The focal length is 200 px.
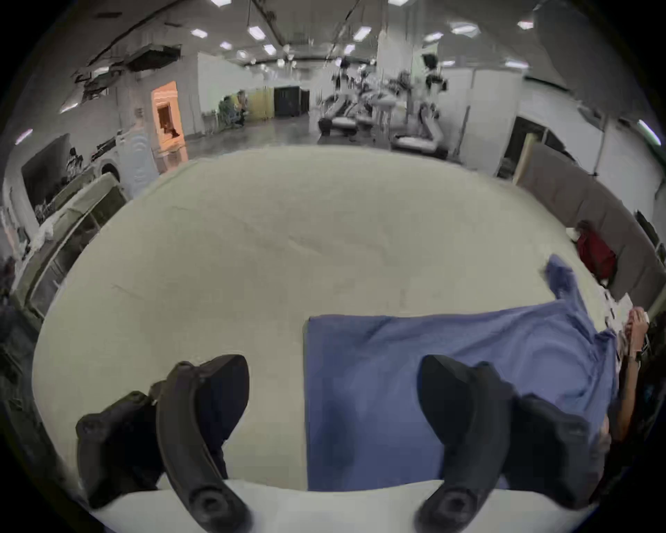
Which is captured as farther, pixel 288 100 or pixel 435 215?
pixel 288 100

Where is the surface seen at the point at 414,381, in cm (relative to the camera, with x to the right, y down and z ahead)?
(6.8, 9.5, 13.7)

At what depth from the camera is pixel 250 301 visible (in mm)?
194

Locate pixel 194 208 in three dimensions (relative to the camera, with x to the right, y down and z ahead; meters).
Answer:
(-0.295, -0.126, 0.340)

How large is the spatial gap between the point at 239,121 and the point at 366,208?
7062 mm

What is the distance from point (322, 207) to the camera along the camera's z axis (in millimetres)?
323

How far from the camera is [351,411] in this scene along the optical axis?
12.4 cm

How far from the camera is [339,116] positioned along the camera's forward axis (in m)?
2.726

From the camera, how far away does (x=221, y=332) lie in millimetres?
168

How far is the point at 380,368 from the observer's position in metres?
0.147

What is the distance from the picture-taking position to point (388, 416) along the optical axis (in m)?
0.119

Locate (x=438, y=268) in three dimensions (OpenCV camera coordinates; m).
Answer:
(0.135, 0.002, 0.231)

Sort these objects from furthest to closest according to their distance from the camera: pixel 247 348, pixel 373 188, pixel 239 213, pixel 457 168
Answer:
1. pixel 457 168
2. pixel 373 188
3. pixel 239 213
4. pixel 247 348

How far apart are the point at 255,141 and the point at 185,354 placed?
3.764 metres

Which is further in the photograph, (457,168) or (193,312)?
(457,168)

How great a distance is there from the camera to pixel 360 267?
23.0cm

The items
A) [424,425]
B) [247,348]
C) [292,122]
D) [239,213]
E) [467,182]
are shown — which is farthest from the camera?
[292,122]

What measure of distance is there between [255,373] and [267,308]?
6.7 centimetres

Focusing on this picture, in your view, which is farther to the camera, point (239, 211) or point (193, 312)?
point (239, 211)

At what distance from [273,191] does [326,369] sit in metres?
0.348

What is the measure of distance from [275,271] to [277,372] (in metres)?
0.115

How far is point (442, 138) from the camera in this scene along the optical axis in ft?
5.955

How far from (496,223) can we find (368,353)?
40.3 centimetres
